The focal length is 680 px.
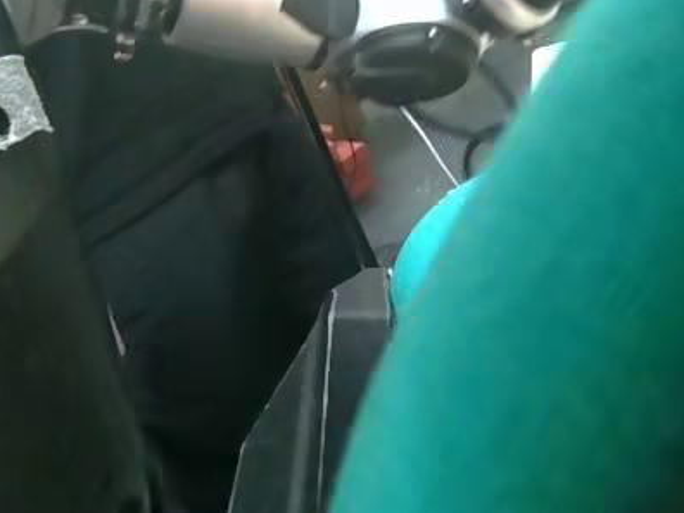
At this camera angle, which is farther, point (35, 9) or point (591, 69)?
point (35, 9)

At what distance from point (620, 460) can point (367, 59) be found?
0.292m

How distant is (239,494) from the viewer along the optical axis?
74mm

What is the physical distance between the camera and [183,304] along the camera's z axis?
0.592 metres

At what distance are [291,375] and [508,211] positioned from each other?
1.51 inches

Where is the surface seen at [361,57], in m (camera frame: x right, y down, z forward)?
(0.010, -0.095, 0.322)

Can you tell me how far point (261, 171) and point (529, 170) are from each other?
0.575m

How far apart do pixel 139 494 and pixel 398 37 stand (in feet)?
0.750

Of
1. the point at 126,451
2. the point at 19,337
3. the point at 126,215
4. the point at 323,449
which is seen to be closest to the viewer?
the point at 323,449

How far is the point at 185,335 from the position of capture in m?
0.597

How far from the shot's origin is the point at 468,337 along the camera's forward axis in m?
0.057

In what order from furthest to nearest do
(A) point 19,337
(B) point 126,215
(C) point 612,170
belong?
(B) point 126,215
(A) point 19,337
(C) point 612,170

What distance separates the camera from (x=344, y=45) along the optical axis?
0.320m

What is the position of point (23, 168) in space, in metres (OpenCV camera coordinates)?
(-0.094, -0.026, 0.203)

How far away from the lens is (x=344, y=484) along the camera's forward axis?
0.213 feet

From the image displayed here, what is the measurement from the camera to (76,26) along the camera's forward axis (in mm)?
278

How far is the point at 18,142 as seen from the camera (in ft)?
0.663

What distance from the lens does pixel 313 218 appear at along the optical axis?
659 mm

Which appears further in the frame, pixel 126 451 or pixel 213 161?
pixel 213 161

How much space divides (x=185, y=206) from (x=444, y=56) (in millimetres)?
329

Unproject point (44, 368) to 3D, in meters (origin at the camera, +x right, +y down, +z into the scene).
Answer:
(-0.093, 0.035, 0.218)

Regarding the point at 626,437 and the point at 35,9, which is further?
the point at 35,9

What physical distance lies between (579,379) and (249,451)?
4.0 centimetres
